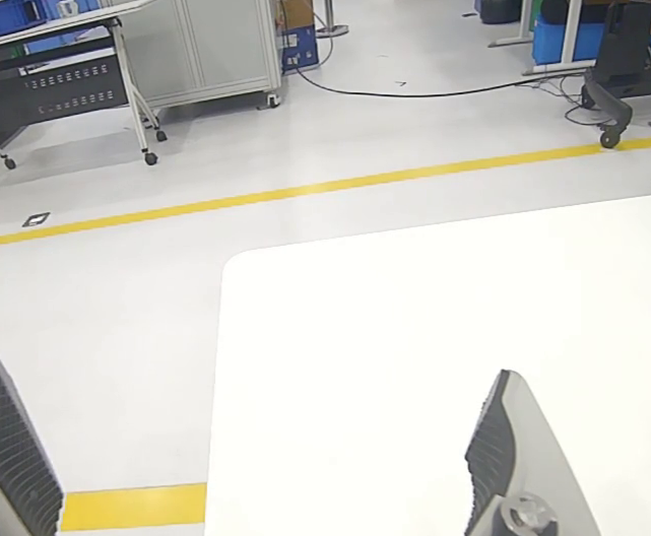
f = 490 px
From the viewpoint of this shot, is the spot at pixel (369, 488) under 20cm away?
No

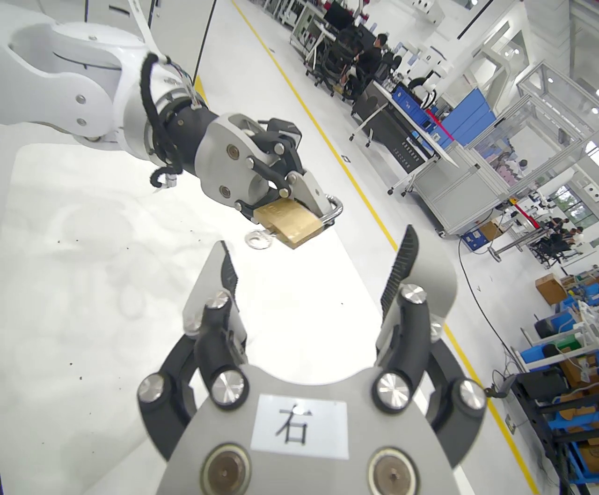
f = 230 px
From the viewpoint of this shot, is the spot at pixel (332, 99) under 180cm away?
No

